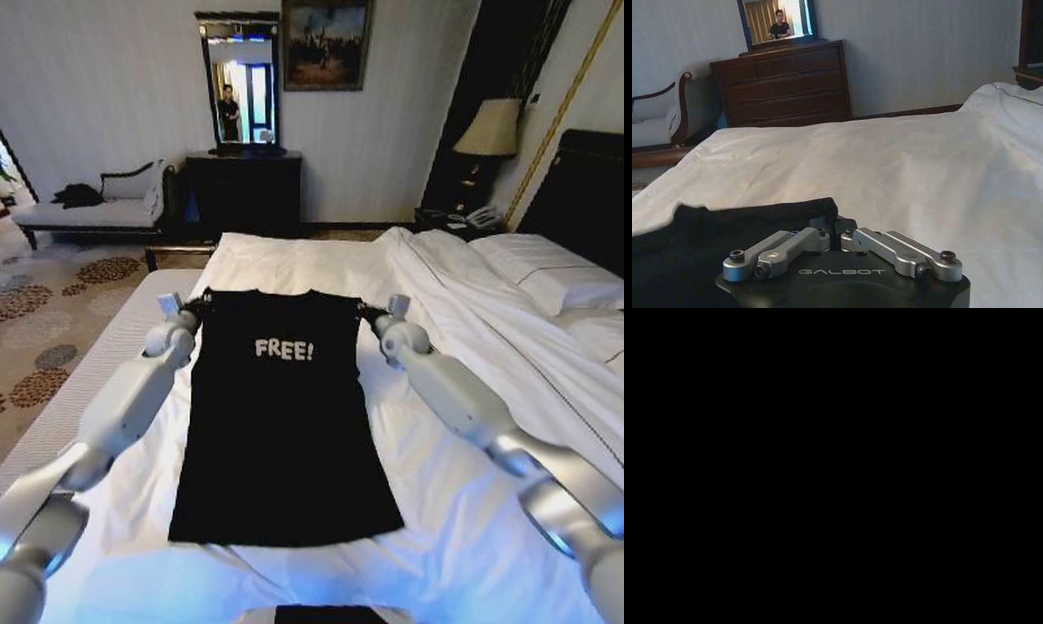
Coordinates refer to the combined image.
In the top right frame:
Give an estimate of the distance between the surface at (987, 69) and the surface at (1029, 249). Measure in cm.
293.9 cm.
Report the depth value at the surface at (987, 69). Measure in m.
3.018 m.
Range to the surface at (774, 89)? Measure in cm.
269.1 cm.
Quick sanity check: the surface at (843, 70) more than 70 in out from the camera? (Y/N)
Y.
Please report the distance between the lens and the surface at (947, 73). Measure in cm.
305.0 cm.
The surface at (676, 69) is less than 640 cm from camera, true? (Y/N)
Y.
